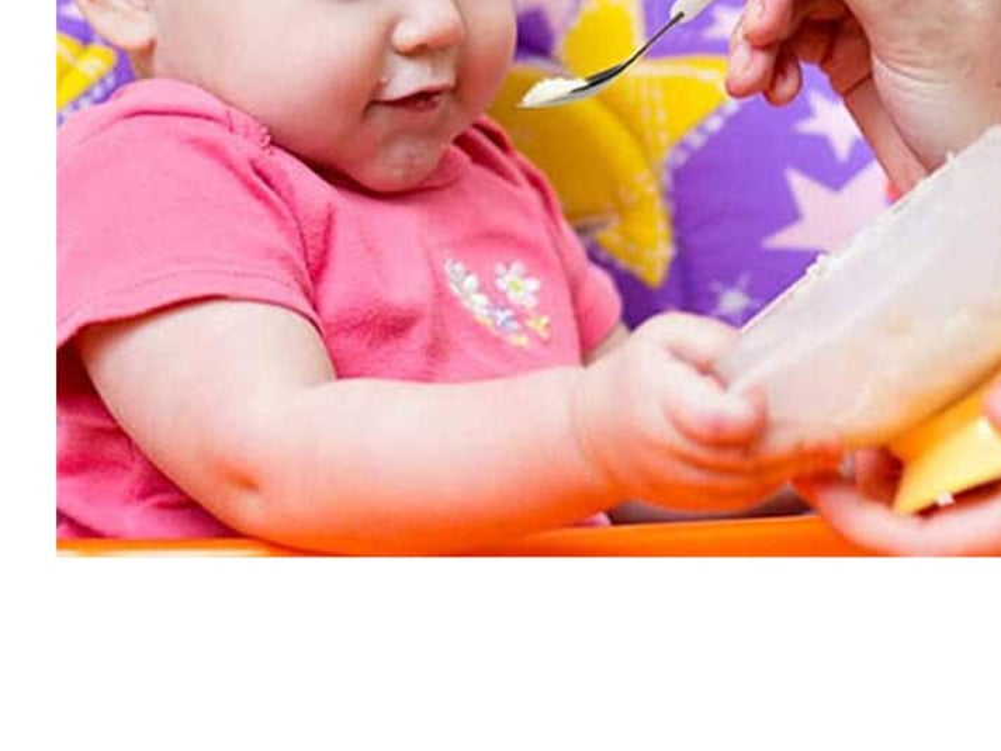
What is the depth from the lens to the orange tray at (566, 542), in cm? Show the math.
Edges: (55, 543), (832, 532)
Physical size across the view ≈ 30.6 cm
Size in pixels = √((832 - 55)² + (543 - 532)²) = 777 px
Focal length ≈ 2340 px
Depth = focal length · physical size / size in pixels = 2340 · 30.6 / 777 = 92.2 cm
